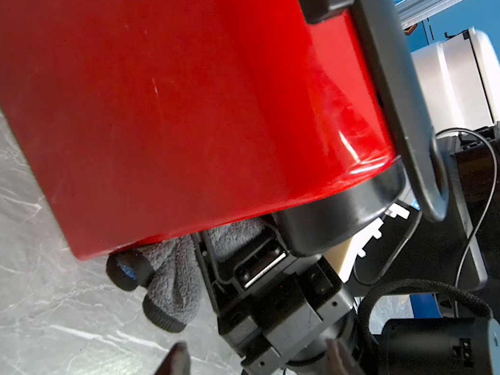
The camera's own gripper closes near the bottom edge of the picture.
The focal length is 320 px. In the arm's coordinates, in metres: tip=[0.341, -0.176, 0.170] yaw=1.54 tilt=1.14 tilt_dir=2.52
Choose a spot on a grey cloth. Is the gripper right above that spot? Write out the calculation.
Grey cloth: at (159, 267)
Where the gripper would land: (55, 338)
Offset right in the picture: about 0.015 m
Offset up in the picture: about 0.032 m
Picture right, in the arm's axes = (cos(yaw), sin(yaw)) = (cos(1.54), sin(1.54)) = (0.031, 1.000)
Picture up, in the arm's axes = (-sin(yaw), cos(yaw)) = (-1.000, 0.031)
Move = offset right * picture right + offset up * picture up = 0.015 * (0.031, 1.000) + 0.032 * (-1.000, 0.031) = (-0.032, 0.016) m
New position = tip + move = (0.341, -0.176) + (-0.032, 0.016) = (0.309, -0.160) m
Length of the move = sqrt((-0.032)^2 + 0.016^2) = 0.036 m
Lined up (within 0.02 m)? 0.036 >= 0.02, so no
